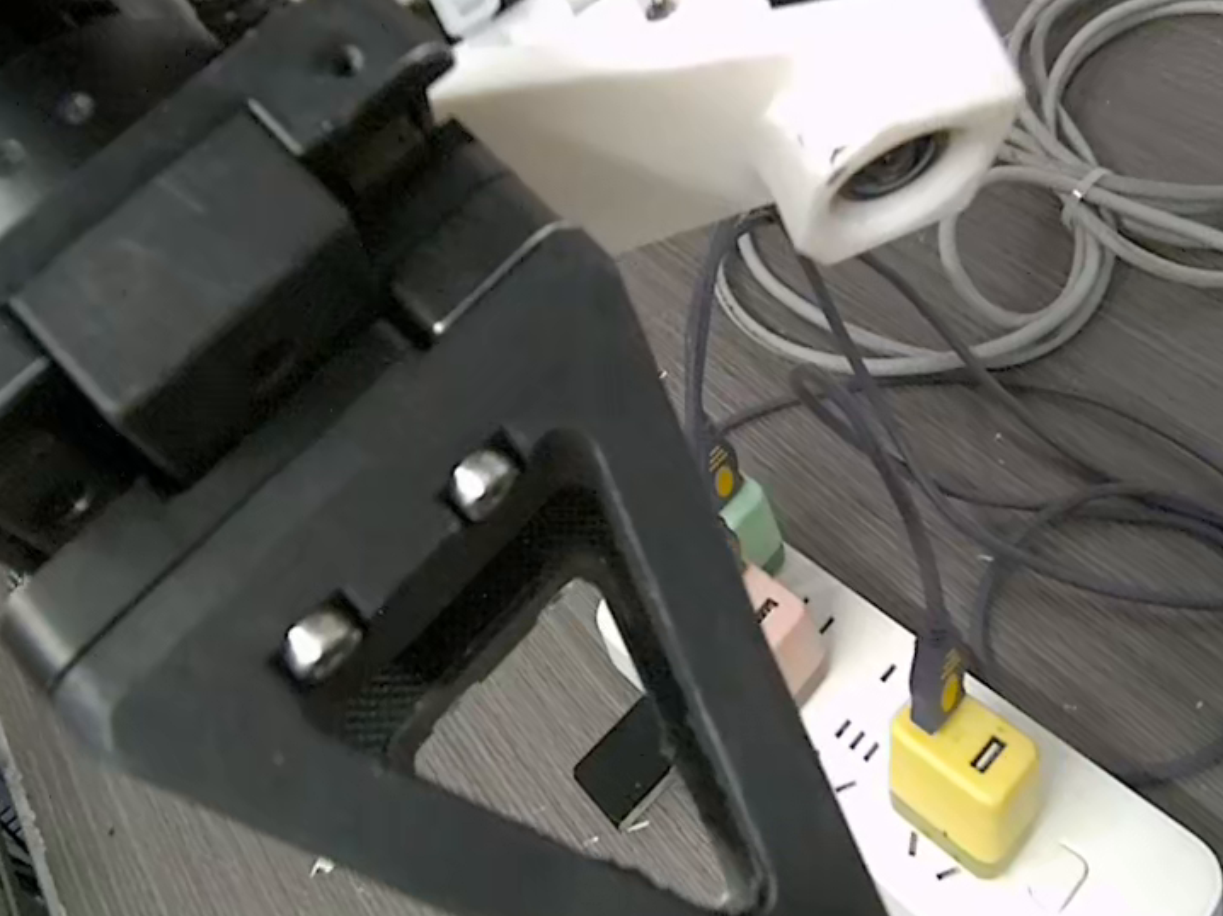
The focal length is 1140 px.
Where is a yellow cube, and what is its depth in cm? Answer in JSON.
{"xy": [971, 770], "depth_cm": 31.9}
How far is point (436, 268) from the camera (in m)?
0.11
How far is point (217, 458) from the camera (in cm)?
10.3
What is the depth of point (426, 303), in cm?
10.6
